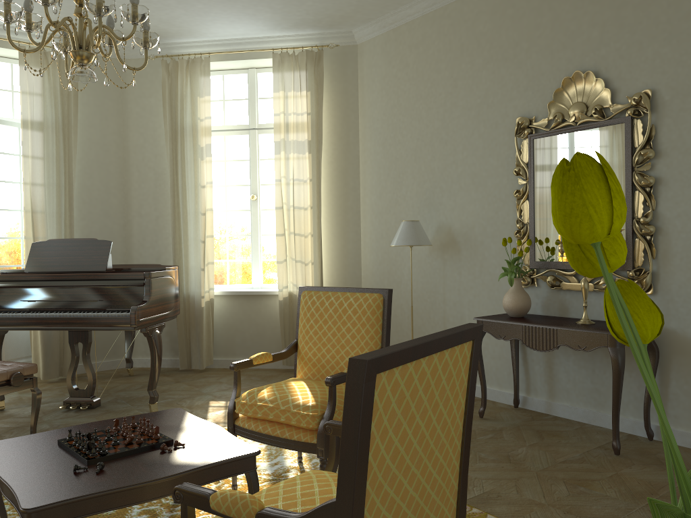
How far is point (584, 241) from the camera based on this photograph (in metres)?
0.32

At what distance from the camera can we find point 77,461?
238 cm

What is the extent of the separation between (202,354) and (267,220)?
168 centimetres

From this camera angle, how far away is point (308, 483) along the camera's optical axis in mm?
1888

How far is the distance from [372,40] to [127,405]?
168 inches

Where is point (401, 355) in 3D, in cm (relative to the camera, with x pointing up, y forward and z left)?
(-23, 139, -13)

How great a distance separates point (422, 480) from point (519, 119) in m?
3.75

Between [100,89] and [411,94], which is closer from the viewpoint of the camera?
[411,94]

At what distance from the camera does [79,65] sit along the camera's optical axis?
2.67 metres

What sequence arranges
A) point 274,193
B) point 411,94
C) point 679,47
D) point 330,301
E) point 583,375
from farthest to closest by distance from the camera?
point 274,193 > point 411,94 > point 583,375 > point 679,47 > point 330,301

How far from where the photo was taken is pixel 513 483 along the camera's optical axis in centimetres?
331

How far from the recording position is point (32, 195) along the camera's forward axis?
5.98 metres

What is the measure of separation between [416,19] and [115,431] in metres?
4.62

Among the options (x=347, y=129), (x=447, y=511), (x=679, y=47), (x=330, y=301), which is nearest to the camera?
(x=447, y=511)

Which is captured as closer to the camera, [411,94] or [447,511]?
[447,511]

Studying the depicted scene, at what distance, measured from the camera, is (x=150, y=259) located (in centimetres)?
677

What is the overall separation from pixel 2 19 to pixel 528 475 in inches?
139

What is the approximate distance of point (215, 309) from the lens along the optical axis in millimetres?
6680

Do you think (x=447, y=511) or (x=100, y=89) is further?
(x=100, y=89)

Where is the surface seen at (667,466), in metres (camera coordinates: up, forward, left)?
(-0.14, 0.40, -0.22)

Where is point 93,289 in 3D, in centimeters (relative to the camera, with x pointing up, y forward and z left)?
(-24, 479, 202)

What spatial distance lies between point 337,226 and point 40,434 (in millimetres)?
4127

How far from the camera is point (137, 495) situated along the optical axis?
2154mm
